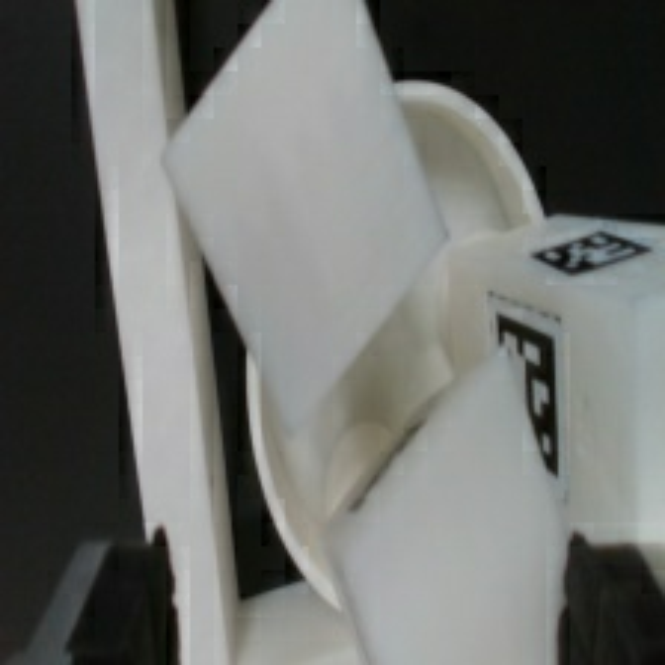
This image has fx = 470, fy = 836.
- Distance (the surface at (256, 553), the surface at (221, 363)) (cm): 4
- the surface at (500, 188) depth value (cm): 16
- line length the surface at (449, 143) to the surface at (57, 40) (cm): 13
- camera depth of the surface at (449, 143) (cm): 16
- true distance the surface at (500, 188) to the surface at (63, 488) (cm): 17
